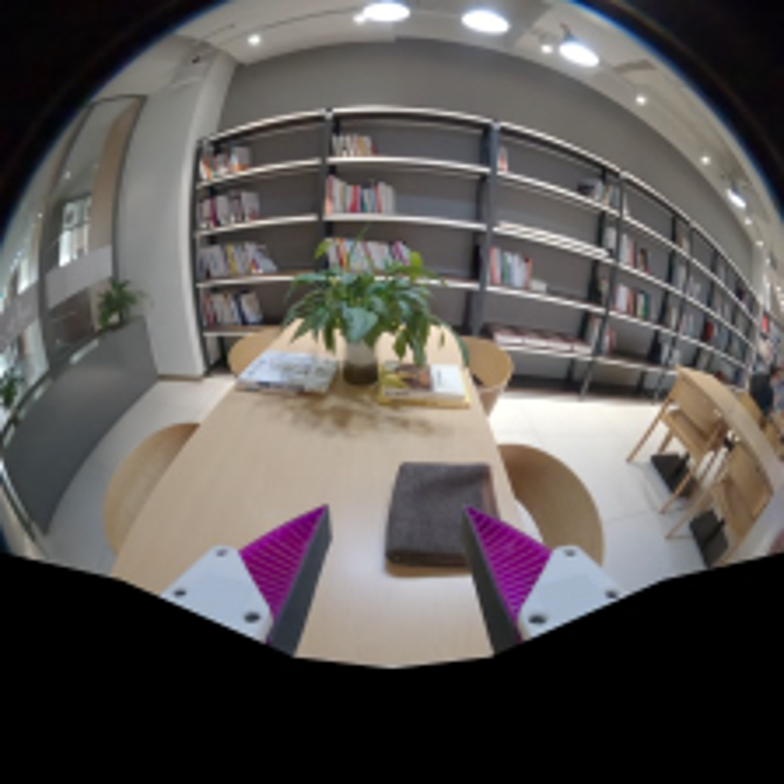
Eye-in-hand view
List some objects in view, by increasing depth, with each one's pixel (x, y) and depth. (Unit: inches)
- dark brown folded cloth: [428, 498], 17.6 in
- wooden chair: [558, 502], 22.8 in
- book: [397, 383], 30.2 in
- book: [274, 372], 31.1 in
- wooden chair: [246, 348], 42.6 in
- wooden chair: [488, 362], 47.3 in
- black metal bookshelf: [614, 250], 66.6 in

